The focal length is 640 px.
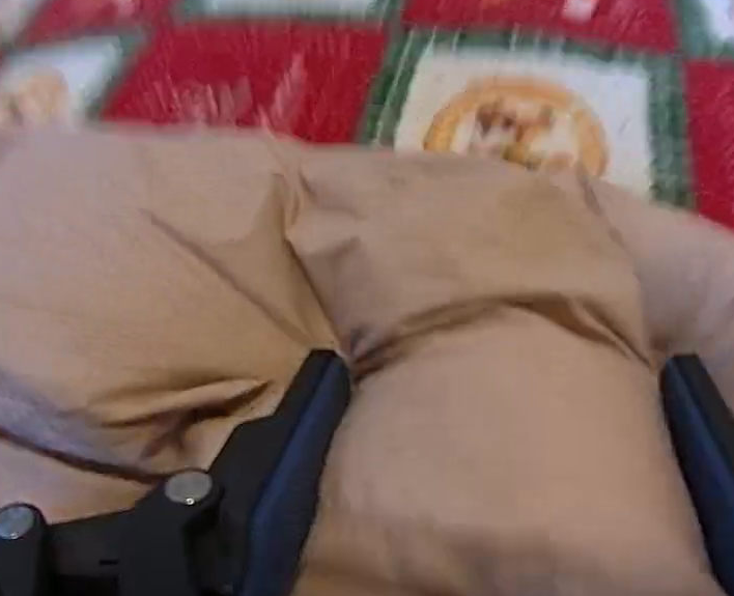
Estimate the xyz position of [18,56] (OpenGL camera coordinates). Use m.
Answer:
(-0.169, 0.102, -0.252)

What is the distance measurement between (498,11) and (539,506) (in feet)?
0.562

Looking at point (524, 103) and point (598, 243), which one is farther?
point (524, 103)

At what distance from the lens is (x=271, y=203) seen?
0.135 meters

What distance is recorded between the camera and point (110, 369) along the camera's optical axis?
0.116 meters

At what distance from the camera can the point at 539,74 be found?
0.588ft

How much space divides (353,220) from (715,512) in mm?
85

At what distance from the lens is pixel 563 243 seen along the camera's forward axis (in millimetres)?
116

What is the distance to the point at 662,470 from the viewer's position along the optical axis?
0.087 meters

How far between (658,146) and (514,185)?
0.062 meters

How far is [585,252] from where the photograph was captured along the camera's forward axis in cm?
11.5

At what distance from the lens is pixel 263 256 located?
0.423 feet

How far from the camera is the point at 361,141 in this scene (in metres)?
0.178

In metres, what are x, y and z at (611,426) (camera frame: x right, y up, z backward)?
(0.037, -0.021, -0.092)

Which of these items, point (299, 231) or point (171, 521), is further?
point (299, 231)

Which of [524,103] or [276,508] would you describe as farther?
[524,103]

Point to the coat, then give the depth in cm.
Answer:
(497, 305), 11.0 cm

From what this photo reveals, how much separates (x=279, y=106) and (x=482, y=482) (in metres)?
0.140
